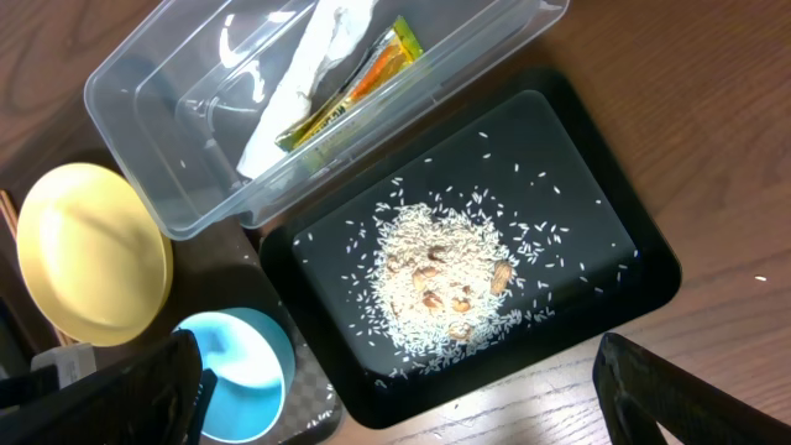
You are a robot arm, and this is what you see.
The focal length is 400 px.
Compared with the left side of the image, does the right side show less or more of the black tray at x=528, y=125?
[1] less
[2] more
[2]
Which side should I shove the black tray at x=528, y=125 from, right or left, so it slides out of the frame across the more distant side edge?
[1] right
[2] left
[1]
